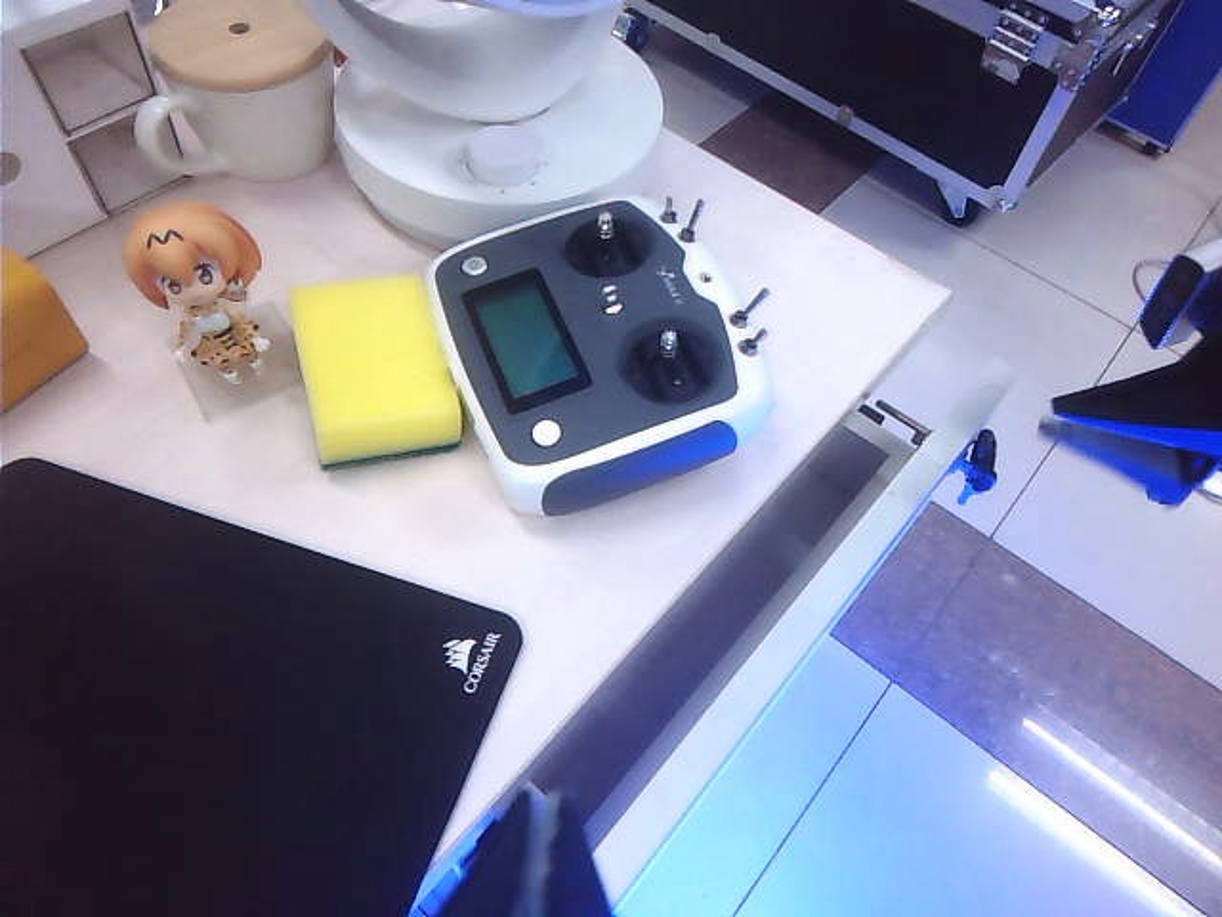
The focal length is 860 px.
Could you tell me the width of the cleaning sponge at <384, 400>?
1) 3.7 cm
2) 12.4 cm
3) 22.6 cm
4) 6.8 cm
4
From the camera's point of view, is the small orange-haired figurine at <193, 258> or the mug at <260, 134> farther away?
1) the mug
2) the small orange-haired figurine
1
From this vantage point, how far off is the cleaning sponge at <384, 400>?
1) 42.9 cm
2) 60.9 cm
1
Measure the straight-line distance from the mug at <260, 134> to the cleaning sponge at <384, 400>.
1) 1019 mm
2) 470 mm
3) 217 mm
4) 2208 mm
3
